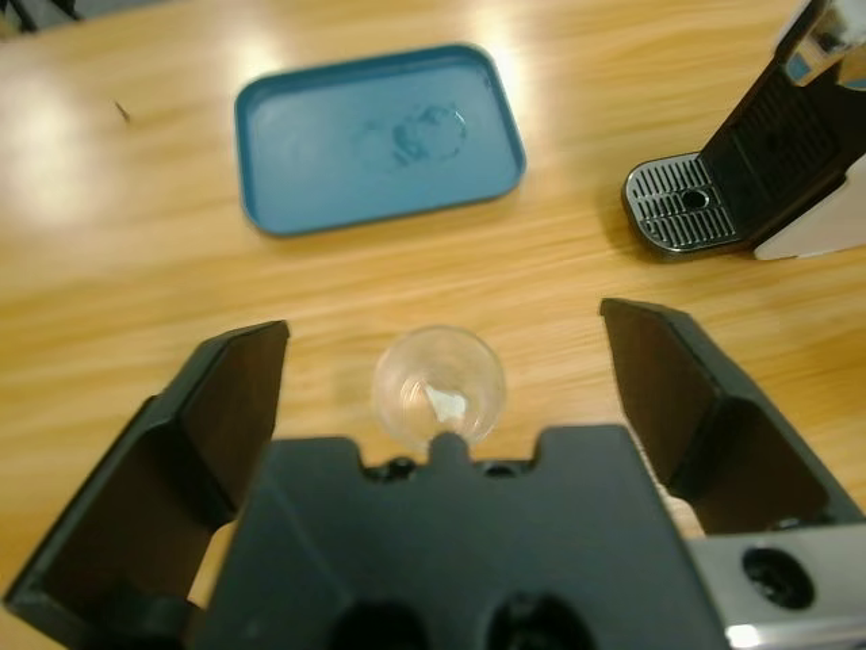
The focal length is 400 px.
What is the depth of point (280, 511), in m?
0.050
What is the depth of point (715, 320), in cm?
31.4
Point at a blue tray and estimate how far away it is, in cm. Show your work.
Position in the image: (349, 142)
Edge pixels: (240, 162), (511, 115)
Span in pixels = √((511 − 240)² + (162 − 115)²) = 275 px
Actual span ≈ 24.0 cm
Depth = focal length × actual span ÷ span in pixels = 400 × 24.0 ÷ 275 = 34.9 cm
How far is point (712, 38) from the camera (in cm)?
39.5
